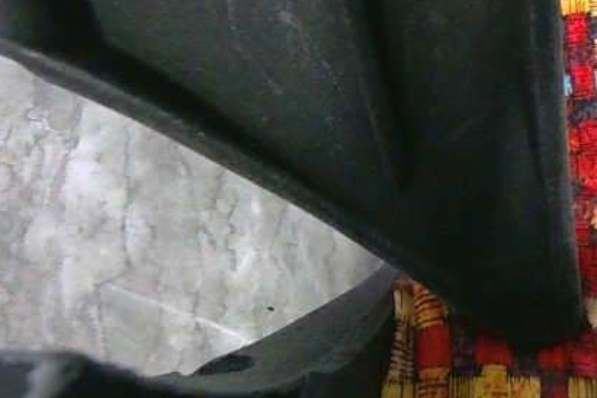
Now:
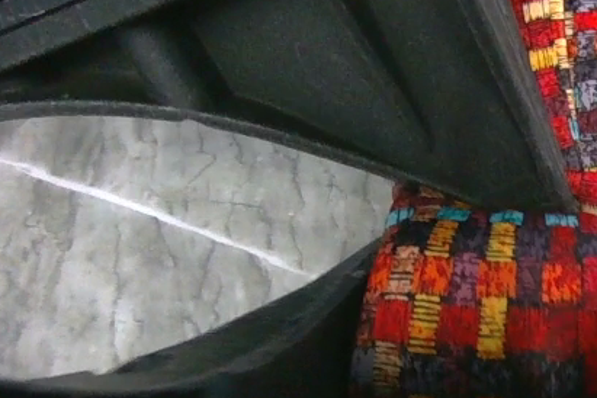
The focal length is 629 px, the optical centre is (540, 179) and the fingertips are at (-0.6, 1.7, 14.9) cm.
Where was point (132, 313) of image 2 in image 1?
[144, 218]
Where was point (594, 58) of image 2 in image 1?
out of view
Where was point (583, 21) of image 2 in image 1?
out of view
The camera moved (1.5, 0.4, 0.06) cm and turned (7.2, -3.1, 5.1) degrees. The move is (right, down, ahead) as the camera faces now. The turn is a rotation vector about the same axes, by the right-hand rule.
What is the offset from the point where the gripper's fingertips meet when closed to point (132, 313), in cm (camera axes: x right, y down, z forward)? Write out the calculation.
Match in image 1: (144, 218)
Lens distortion: small
With the camera's turn undone = (144, 218) rotated by (-7.2, 3.1, -5.1) degrees = (191, 329)
Parallax in x = 191 - 132 = 59 px
Pixels from centre = 191 - 540 = -349 px
Depth = (focal length × move right - pixels from centre × move ahead) / parallax = (629 × 1.5 - (-349) × 0.06) / 59 = (943.5 - (-20.94)) / 59 = 964.44 / 59 = 16.3 cm
Right of the camera ≈ -10.7 cm
Down from the camera ≈ 3.5 cm
Offset = (right, down, depth) - fingertips = (-10.7, 3.5, 16.3) - (-0.6, 1.7, 14.9) = (-10.1, 1.8, 1.4) cm
Would closing now pinch that exact spot? no
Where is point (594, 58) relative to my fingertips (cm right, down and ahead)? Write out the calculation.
Match in image 1: out of view, so can't triangulate
Depth by eye ≈ 16.6 cm
Right of the camera = (x - centre x) × depth / focal length = (594 - 540) × 16.6 / 629 = 1.4 cm
Down from the camera = (y - centre y) × depth / focal length = (58 - 179) × 16.6 / 629 = -3.2 cm
Offset = (right, down, depth) - fingertips = (1.4, -3.2, 16.6) - (-0.6, 1.7, 14.9) = (2.0, -4.9, 1.7) cm
Would closing now pinch that exact spot? no
